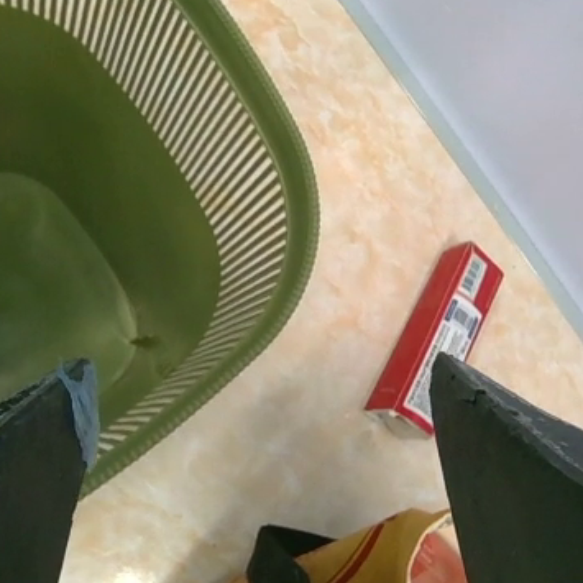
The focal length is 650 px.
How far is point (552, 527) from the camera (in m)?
0.086
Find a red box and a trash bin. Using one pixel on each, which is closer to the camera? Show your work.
Red box: pixel (447, 319), depth ~ 56.8 cm
Trash bin: pixel (35, 163), depth ~ 48.7 cm
Compare the depths: 48.7 < 56.8
Answer: trash bin
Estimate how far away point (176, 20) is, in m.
0.281
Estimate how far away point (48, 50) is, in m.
0.356
